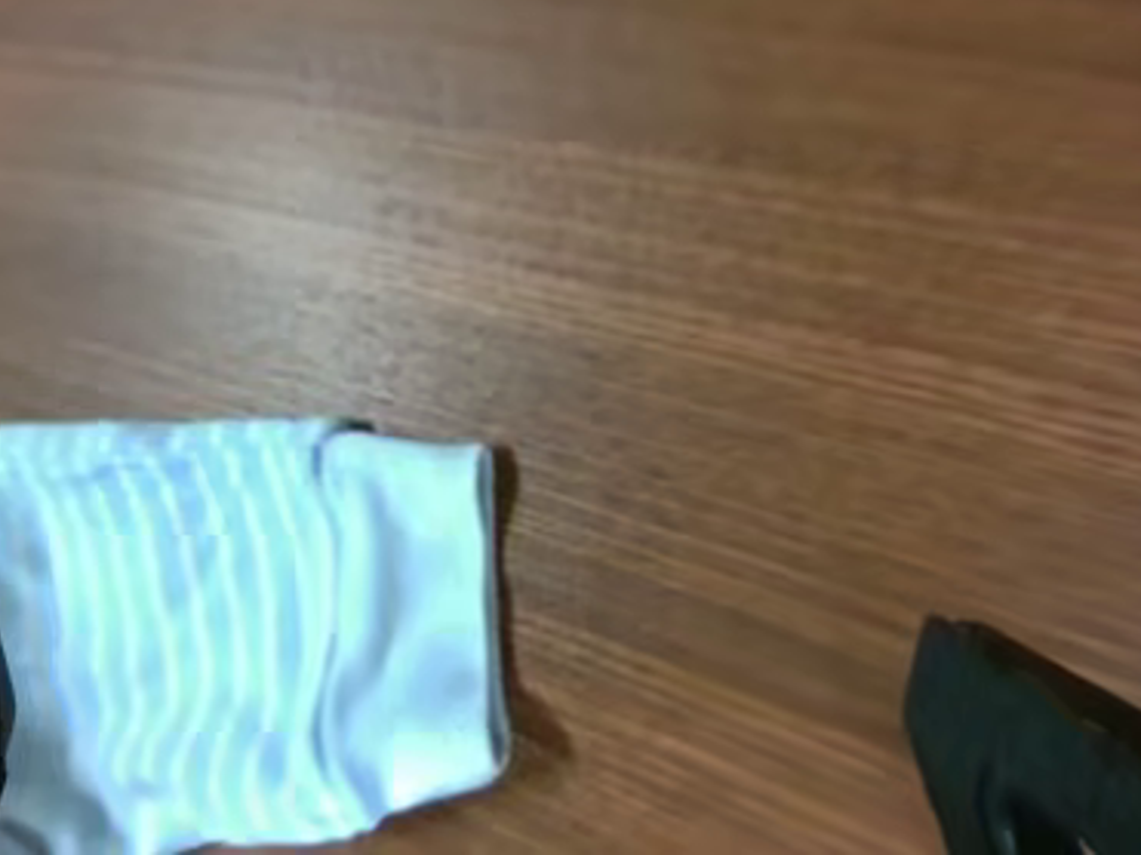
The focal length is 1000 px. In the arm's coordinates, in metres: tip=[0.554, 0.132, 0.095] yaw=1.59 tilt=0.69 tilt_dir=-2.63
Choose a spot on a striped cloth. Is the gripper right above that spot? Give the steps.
Striped cloth: pixel (229, 573)
Going straight down, the gripper lands at: (674, 567)
Error right in the image ≈ -0.099 m
Error up in the image ≈ -0.006 m
Image right, in the arm's axes = (cos(yaw), sin(yaw)) = (cos(1.59), sin(1.59)) = (-0.019, 1.000)
Image up, in the arm's axes = (-sin(yaw), cos(yaw)) = (-1.000, -0.019)
Move = error right * image right + error up * image up = -0.099 * (-0.019, 1.000) + (-0.006) * (-1.000, -0.019) = (0.008, -0.099) m
Goal = tip + move = (0.554, 0.132) + (0.008, -0.099) = (0.562, 0.033) m
Distance to move = sqrt(0.008^2 + (-0.099)^2) = 0.099 m
Lined up (within 0.02 m)? 0.099 >= 0.02, so no
